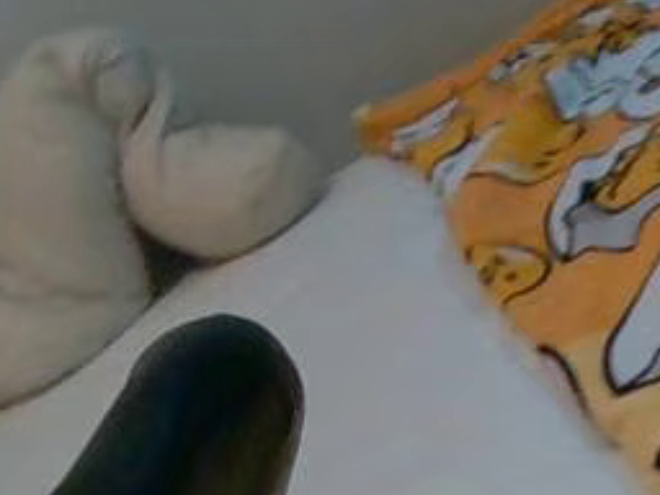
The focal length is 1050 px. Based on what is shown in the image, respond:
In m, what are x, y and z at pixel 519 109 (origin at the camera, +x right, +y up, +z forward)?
(0.175, 0.127, 0.980)

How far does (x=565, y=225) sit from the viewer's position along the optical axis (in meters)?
0.74

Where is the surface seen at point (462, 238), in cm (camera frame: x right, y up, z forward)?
(10.2, 0.6, 81.7)

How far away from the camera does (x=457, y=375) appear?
0.65 meters

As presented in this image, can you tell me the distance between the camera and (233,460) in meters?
0.09

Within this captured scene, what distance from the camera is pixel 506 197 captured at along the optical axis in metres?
0.85

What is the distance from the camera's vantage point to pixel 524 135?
937 millimetres

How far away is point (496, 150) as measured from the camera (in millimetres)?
914

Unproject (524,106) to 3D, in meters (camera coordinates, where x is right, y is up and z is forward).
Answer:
(0.179, 0.129, 0.975)

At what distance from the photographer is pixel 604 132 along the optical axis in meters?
0.87

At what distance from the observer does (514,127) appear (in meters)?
0.94

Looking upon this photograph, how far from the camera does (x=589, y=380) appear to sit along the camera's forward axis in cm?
53.7
